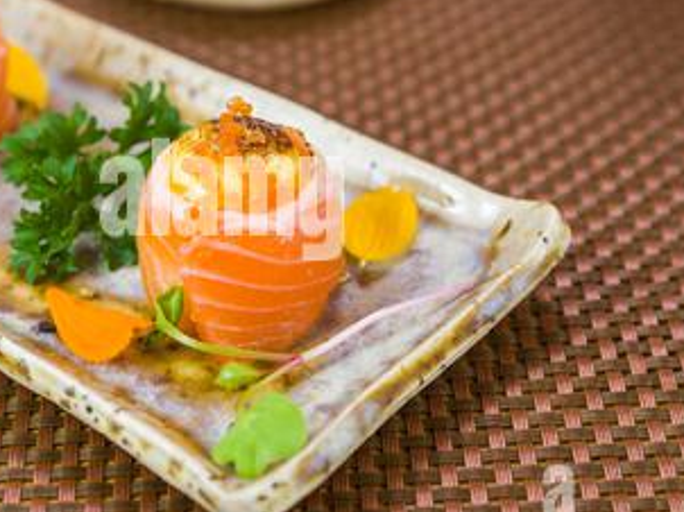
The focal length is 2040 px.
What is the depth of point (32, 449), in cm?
39.4
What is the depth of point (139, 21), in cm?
54.2
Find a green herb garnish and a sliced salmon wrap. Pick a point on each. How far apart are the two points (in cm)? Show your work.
Green herb garnish: at (78, 182), depth: about 42.9 cm
Sliced salmon wrap: at (243, 232), depth: about 39.1 cm
Gap across the image: about 3.6 cm
Depth gap = 42.9 - 39.1 = 3.8 cm
Total distance = sqrt(gap across the image^2 + depth gap^2) = sqrt(3.6^2 + 3.8^2) = 5.2 cm
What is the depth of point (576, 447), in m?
0.391
